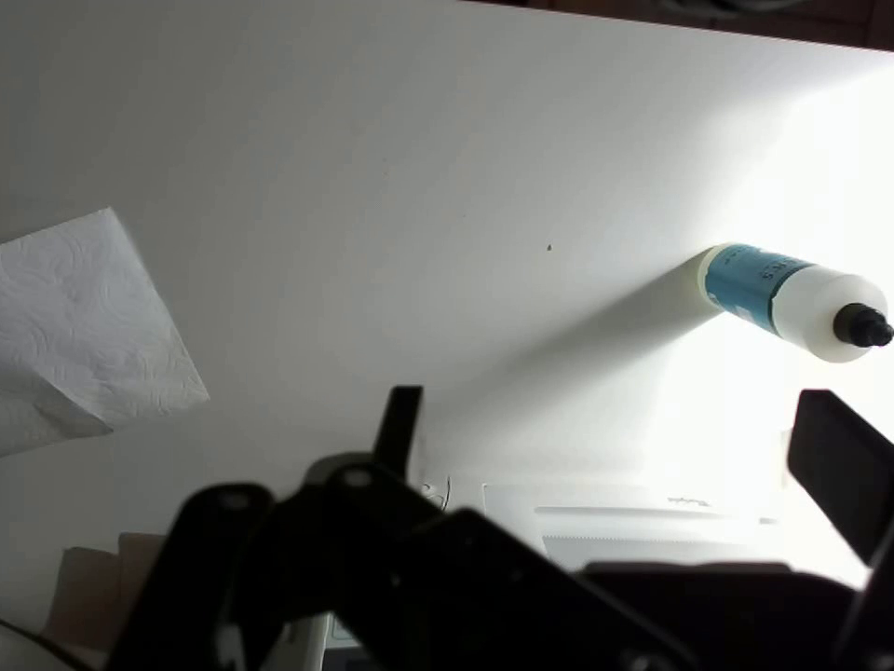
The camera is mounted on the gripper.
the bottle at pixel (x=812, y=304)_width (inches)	2
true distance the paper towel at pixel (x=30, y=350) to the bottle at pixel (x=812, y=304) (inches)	24
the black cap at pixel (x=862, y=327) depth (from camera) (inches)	17
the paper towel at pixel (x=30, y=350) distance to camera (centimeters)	56
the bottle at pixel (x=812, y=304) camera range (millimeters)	454
